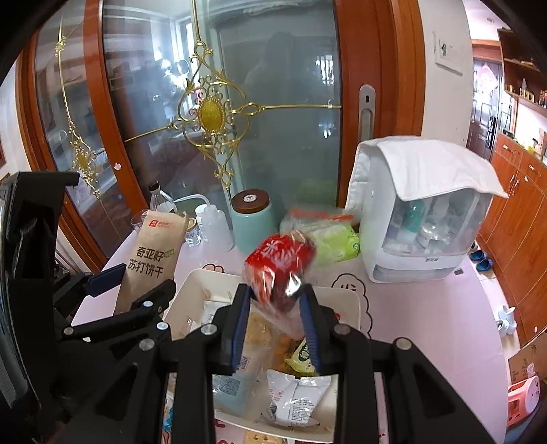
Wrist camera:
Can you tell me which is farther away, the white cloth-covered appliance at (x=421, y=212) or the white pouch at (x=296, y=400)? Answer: From the camera's viewpoint, the farther of the white cloth-covered appliance at (x=421, y=212) and the white pouch at (x=296, y=400) is the white cloth-covered appliance.
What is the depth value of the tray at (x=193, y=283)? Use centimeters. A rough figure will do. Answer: From where the picture was taken, the tray at (x=193, y=283) is about 39 cm away.
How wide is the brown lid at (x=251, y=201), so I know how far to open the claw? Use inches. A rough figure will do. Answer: The estimated width of the brown lid at (x=251, y=201) is 3 in.
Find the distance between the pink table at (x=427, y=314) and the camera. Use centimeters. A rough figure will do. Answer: The camera is separated from the pink table at (x=427, y=314) by 34 cm.
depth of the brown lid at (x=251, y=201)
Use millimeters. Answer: The brown lid at (x=251, y=201) lies at roughly 467 mm from the camera.
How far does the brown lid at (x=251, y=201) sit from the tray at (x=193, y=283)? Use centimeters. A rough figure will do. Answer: The estimated distance from the brown lid at (x=251, y=201) to the tray at (x=193, y=283) is 22 cm.
